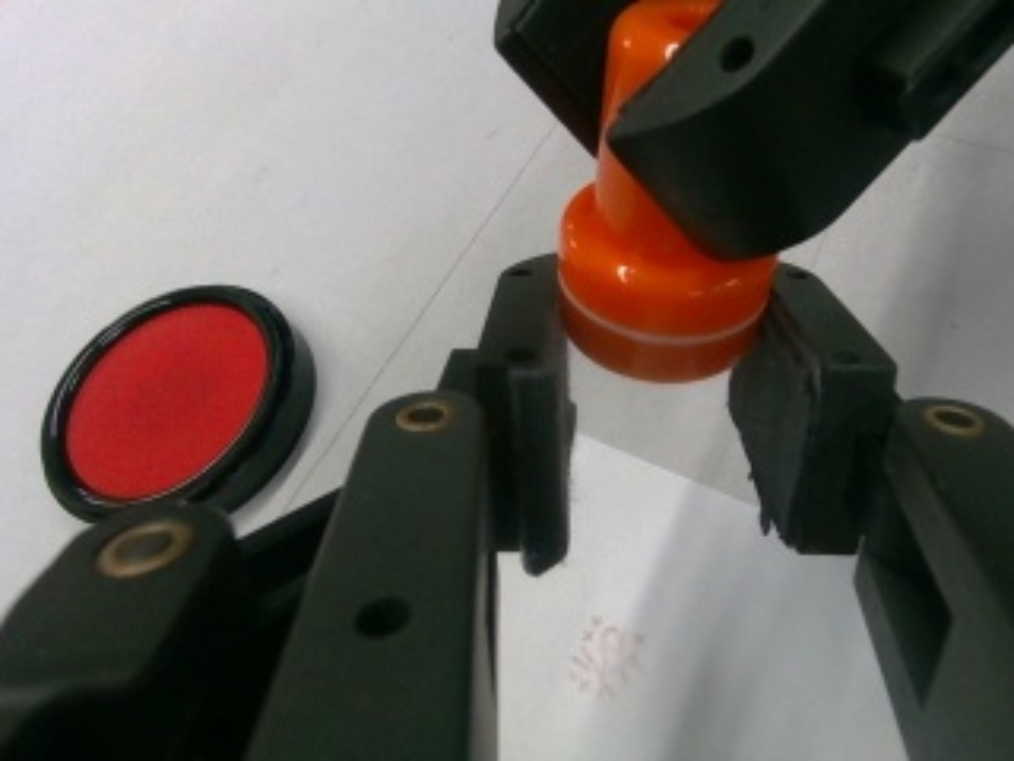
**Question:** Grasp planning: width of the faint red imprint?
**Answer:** 1.3 centimeters

